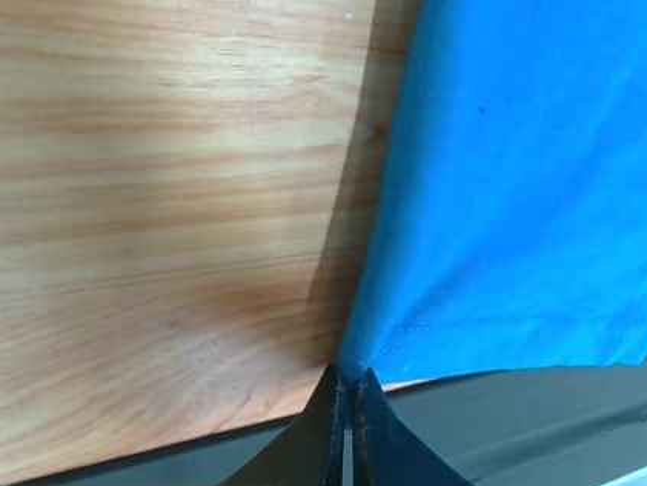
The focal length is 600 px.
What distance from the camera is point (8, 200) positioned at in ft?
0.301

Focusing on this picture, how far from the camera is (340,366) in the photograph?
5.57 inches

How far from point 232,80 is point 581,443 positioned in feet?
0.725

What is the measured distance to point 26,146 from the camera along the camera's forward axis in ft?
0.289

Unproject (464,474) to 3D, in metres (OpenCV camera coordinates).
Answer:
(0.052, 0.085, 0.212)

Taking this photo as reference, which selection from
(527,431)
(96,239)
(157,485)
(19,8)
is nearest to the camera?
(19,8)

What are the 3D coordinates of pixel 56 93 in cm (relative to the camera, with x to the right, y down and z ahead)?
(-3.7, -2.0, 8.6)

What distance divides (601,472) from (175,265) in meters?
0.250

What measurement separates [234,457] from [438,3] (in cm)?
11.5

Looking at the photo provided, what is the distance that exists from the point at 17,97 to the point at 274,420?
0.099m

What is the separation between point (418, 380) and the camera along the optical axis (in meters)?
0.167

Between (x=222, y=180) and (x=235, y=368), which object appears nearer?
(x=222, y=180)

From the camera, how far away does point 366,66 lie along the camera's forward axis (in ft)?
0.336

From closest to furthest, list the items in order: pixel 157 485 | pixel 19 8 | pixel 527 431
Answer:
1. pixel 19 8
2. pixel 157 485
3. pixel 527 431

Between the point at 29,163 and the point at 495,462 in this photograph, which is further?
the point at 495,462

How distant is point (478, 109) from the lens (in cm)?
11.1

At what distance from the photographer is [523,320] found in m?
0.161

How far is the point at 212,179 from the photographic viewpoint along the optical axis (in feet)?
0.340

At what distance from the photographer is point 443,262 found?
0.435ft

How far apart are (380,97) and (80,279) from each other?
0.061 meters

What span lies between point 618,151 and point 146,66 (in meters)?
0.103

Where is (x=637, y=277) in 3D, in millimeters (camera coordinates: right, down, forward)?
(91, 10, 169)
